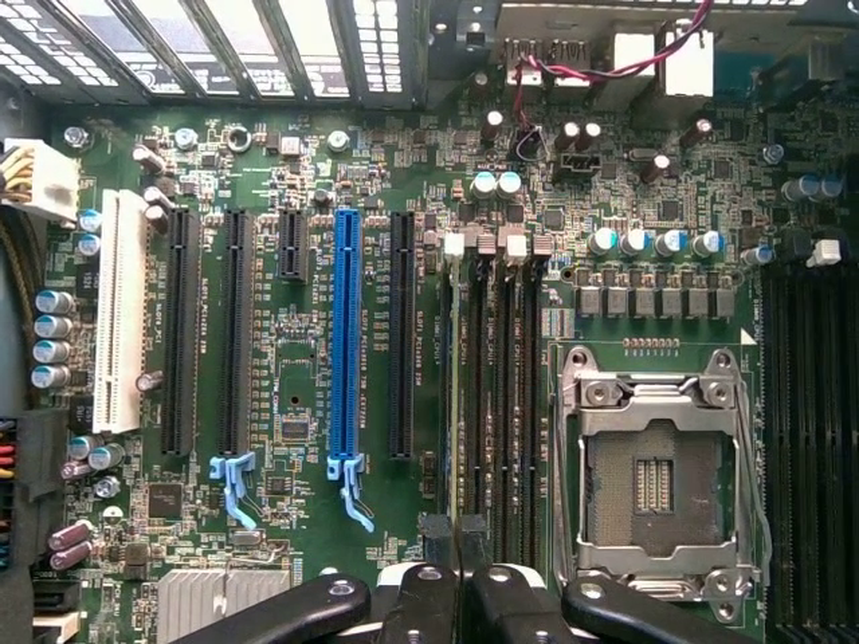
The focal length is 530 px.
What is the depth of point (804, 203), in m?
0.21
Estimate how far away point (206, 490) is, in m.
0.20
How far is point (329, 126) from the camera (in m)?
0.21
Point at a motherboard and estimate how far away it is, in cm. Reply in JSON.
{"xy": [350, 328], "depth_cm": 19.5}
